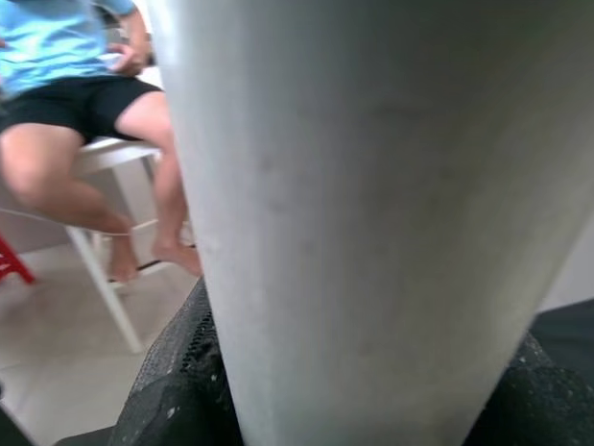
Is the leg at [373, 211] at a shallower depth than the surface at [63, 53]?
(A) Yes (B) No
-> A
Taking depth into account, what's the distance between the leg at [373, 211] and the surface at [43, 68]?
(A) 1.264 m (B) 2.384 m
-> A
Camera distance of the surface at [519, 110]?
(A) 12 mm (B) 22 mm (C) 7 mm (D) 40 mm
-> D
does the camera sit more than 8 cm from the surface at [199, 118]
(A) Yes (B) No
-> B
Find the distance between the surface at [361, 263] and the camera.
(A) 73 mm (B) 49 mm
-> B
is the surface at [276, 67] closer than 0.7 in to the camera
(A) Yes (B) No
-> B
